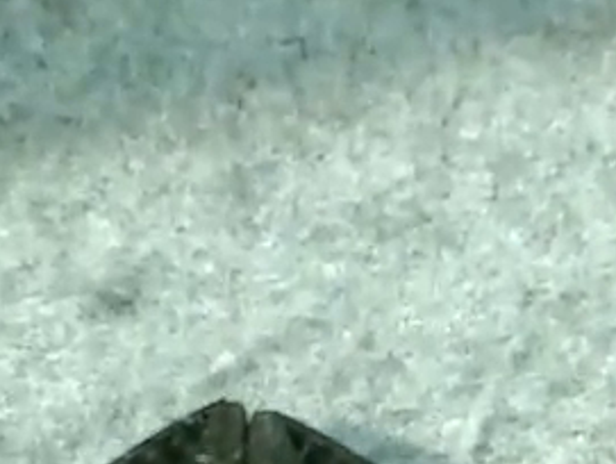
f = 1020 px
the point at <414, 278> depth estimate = 14.1 cm.
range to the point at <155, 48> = 14.1 cm.
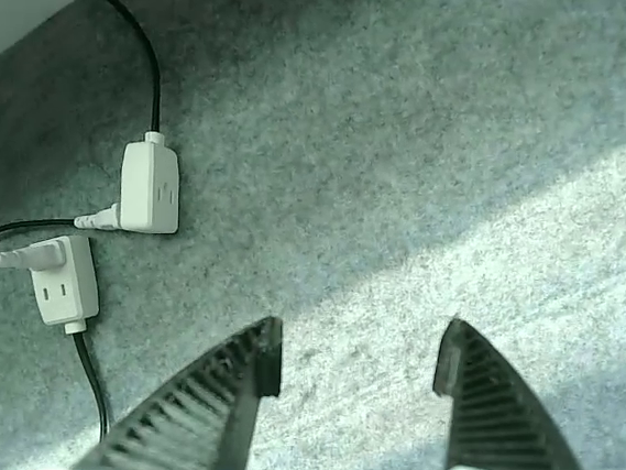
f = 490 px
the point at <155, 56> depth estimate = 31.5 cm.
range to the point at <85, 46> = 32.8 cm.
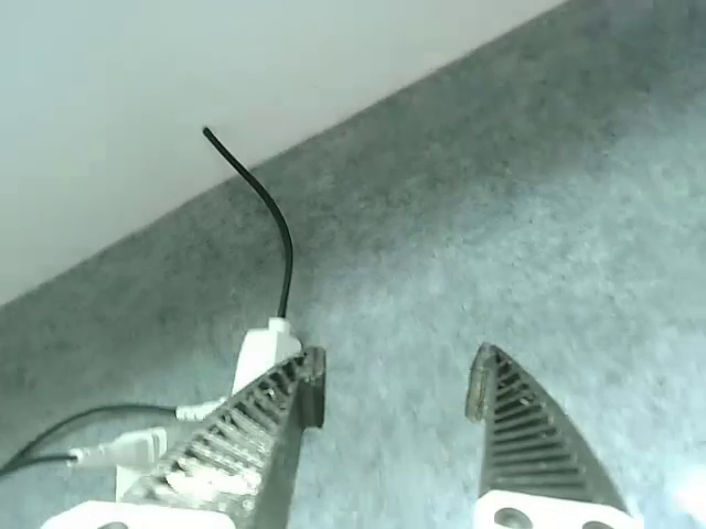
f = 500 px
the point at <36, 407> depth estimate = 30.7 cm.
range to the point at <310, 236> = 28.2 cm.
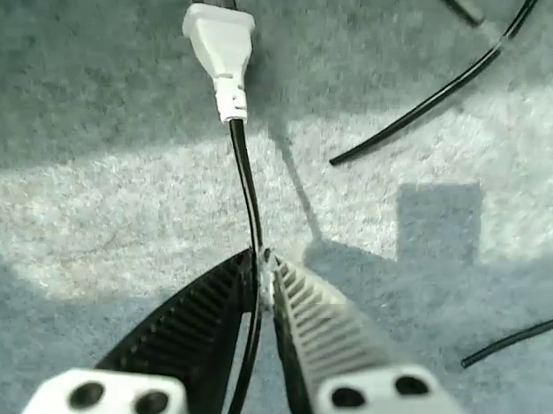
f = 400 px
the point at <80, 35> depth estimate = 16.2 cm.
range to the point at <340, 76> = 16.0 cm.
